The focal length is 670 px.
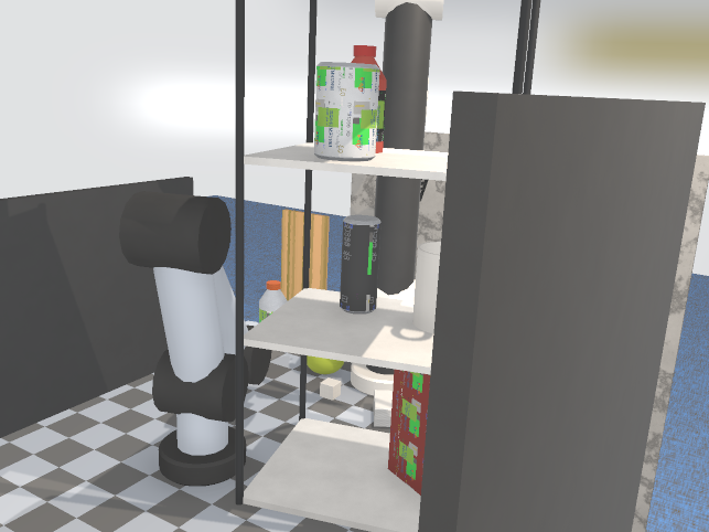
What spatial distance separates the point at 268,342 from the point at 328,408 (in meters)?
0.380

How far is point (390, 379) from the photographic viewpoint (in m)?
1.225

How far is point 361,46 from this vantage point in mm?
867

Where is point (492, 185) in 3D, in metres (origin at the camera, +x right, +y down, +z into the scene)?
(0.059, -0.034, 0.286)

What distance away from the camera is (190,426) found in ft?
3.086

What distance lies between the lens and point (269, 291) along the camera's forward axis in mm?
1420

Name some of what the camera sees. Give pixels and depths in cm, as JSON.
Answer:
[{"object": "block", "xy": [383, 407], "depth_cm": 111.8}, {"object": "can", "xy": [346, 110], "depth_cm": 76.6}, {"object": "cube", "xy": [330, 389], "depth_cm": 120.7}]

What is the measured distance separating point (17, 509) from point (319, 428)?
43.8 cm

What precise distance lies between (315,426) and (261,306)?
391mm

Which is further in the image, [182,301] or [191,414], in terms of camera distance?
[191,414]

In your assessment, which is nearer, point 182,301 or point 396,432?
point 182,301

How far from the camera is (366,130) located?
0.781 m

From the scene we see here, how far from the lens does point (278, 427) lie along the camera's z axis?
110.7 centimetres

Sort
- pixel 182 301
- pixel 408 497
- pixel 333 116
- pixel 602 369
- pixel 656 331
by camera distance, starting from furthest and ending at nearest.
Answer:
pixel 656 331 > pixel 408 497 > pixel 182 301 > pixel 333 116 > pixel 602 369

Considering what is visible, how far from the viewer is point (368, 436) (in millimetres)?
1074

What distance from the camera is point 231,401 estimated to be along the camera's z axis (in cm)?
93.8

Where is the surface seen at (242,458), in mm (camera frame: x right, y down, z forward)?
(-147, 252, 886)

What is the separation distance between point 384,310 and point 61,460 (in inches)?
20.40
